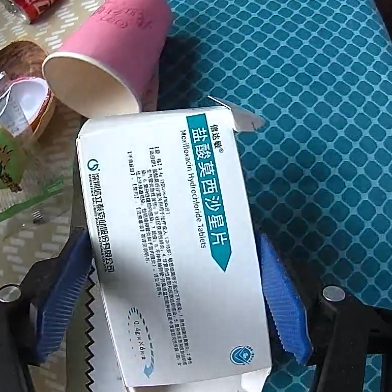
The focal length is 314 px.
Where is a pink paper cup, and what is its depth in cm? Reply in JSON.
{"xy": [110, 58], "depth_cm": 16.4}
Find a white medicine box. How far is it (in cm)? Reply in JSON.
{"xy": [173, 234], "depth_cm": 10.8}
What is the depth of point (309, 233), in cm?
15.9
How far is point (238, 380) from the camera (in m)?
0.114
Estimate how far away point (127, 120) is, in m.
0.118
